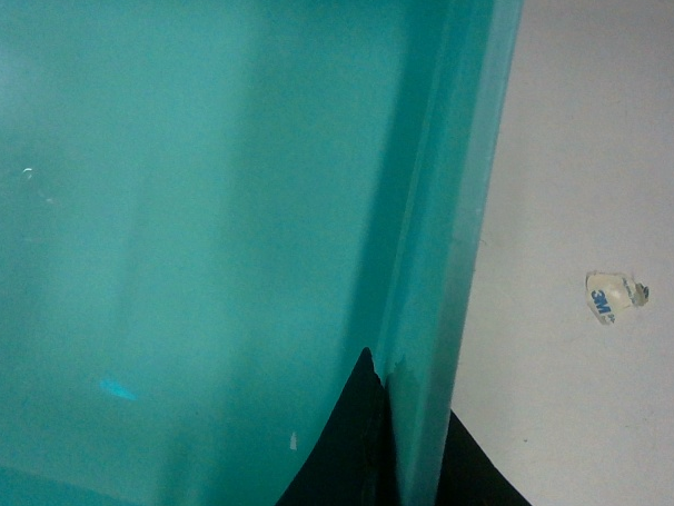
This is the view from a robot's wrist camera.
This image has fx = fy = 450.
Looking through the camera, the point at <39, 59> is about 180 millimeters away.
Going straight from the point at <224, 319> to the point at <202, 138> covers 69 millimeters.
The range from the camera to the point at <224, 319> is 164 millimeters.
